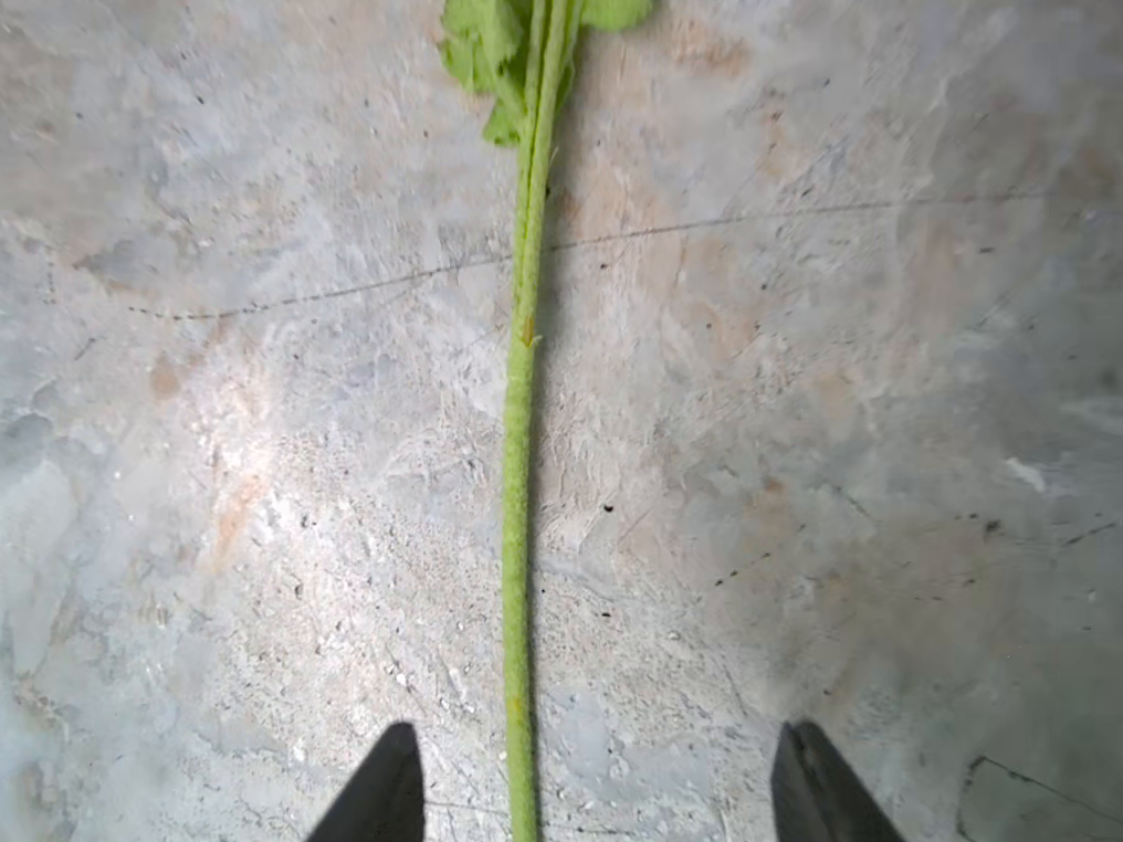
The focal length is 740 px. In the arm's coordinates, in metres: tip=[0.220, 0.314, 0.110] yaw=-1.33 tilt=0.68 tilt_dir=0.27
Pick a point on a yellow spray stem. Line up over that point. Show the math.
Yellow spray stem: pixel (523, 492)
Going straight down, the gripper lands at: (598, 641)
Offset right in the picture ≈ -0.019 m
Offset up in the picture ≈ 0.036 m
Picture right, in the arm's axes = (cos(yaw), sin(yaw)) = (cos(-1.33), sin(-1.33)) = (0.238, -0.971)
Picture up, in the arm's axes = (-sin(yaw), cos(yaw)) = (0.971, 0.238)
Move = offset right * picture right + offset up * picture up = -0.019 * (0.238, -0.971) + 0.036 * (0.971, 0.238) = (0.030, 0.027) m
New position = tip + move = (0.220, 0.314) + (0.030, 0.027) = (0.250, 0.341) m
Distance to move = sqrt(0.030^2 + 0.027^2) = 0.040 m
Lined up before moving (within 0.02 m)? 0.040 >= 0.02, so no
